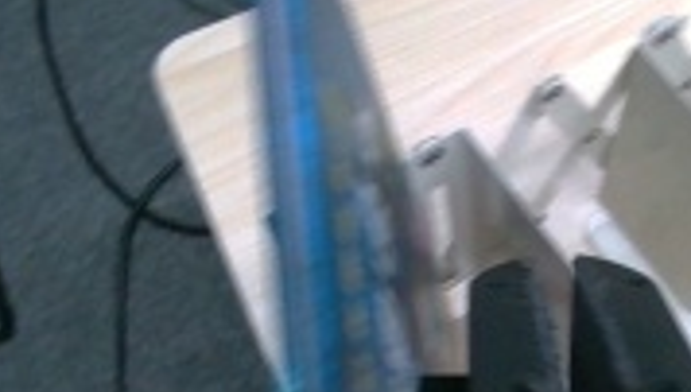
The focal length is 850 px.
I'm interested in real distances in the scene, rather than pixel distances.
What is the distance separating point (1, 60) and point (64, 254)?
0.364 meters

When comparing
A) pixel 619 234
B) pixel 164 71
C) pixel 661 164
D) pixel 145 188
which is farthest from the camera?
pixel 145 188

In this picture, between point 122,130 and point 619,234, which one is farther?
point 122,130

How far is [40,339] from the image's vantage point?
3.916 ft

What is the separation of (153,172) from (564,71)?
89.8 centimetres

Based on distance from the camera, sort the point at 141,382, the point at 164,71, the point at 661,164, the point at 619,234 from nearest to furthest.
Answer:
the point at 661,164
the point at 619,234
the point at 164,71
the point at 141,382

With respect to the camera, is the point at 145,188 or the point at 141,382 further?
the point at 145,188

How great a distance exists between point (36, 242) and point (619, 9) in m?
0.985

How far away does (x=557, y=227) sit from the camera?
0.436 meters

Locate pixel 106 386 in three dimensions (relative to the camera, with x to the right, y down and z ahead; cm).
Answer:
(-30.7, 25.1, 114.6)

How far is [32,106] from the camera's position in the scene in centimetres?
137.3

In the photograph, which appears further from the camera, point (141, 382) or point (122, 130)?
point (122, 130)

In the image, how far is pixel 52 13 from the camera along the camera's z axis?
145.1 centimetres

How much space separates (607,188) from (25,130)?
1.131 meters

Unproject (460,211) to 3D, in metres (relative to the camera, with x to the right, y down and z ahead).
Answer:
(0.046, 0.006, 0.335)

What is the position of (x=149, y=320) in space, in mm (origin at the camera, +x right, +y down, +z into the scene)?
(-258, 170, 1179)

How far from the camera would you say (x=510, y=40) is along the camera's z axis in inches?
19.56

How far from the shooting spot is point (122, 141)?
1.319 meters

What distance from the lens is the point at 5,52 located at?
1.429 metres

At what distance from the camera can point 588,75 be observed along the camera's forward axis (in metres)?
0.478

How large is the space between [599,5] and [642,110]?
0.645 ft

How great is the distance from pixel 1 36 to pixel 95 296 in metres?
0.489

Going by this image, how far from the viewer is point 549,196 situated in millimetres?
396
